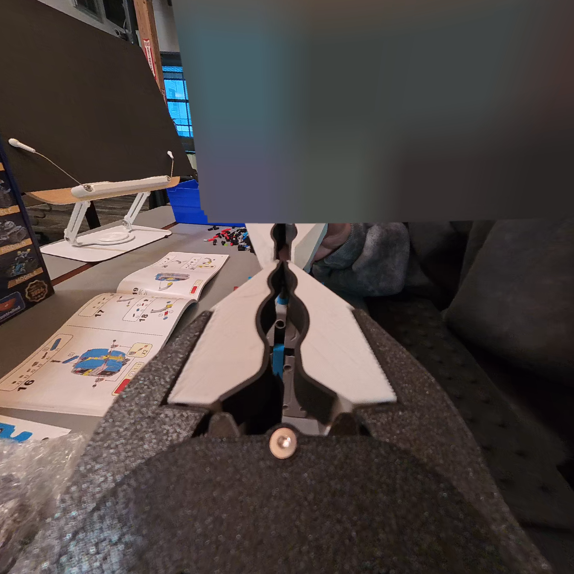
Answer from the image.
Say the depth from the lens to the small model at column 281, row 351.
About 6.5in.
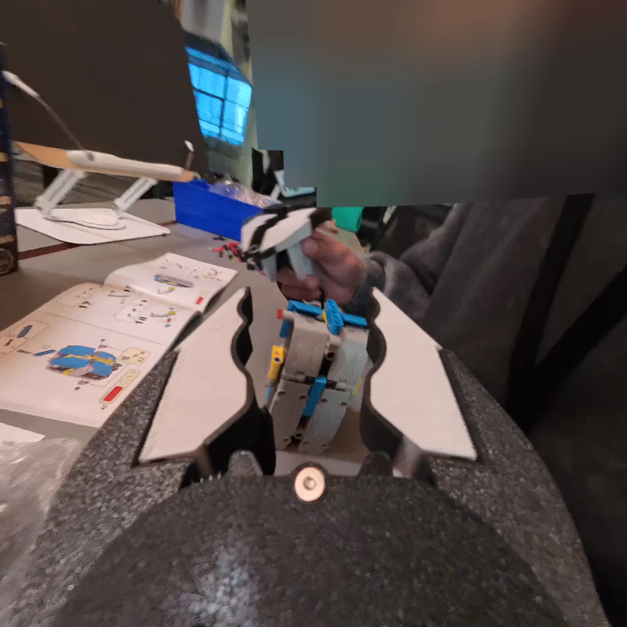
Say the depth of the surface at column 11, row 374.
About 8.0in.
